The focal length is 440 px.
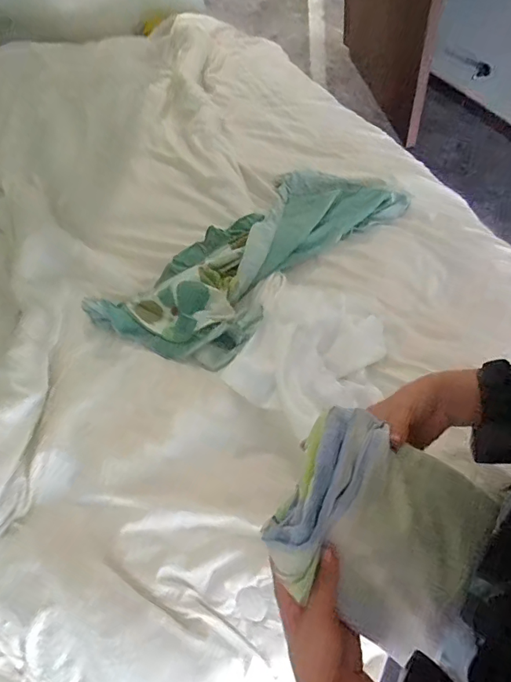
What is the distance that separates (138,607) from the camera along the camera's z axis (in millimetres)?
603

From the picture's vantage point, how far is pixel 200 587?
0.638 metres

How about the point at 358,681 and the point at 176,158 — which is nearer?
the point at 358,681

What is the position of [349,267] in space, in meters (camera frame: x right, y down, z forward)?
(0.200, -0.156, 0.942)

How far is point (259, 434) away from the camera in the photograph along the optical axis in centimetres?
77.2

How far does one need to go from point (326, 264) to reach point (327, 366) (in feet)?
0.824

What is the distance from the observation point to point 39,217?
3.608 feet

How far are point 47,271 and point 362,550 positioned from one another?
841 millimetres

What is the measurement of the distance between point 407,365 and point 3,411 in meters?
0.706

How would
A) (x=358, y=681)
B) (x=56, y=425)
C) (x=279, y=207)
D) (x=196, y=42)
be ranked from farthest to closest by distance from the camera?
(x=196, y=42)
(x=279, y=207)
(x=56, y=425)
(x=358, y=681)

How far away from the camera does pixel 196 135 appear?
1.116 m

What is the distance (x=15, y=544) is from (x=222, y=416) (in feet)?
1.166

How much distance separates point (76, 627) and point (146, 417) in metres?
0.317

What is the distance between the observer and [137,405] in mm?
787

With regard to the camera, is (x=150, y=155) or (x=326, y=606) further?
(x=150, y=155)

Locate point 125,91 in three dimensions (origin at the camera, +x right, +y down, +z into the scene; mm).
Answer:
(-348, -668, 1186)

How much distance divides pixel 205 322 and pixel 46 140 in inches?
26.66

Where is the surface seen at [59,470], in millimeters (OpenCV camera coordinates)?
(-310, 205, 699)

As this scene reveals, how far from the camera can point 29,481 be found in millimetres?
675

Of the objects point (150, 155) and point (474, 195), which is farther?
point (474, 195)

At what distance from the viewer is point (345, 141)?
1105 mm

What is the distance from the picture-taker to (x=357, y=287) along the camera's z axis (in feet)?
3.017

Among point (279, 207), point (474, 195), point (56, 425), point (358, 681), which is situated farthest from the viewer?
point (474, 195)
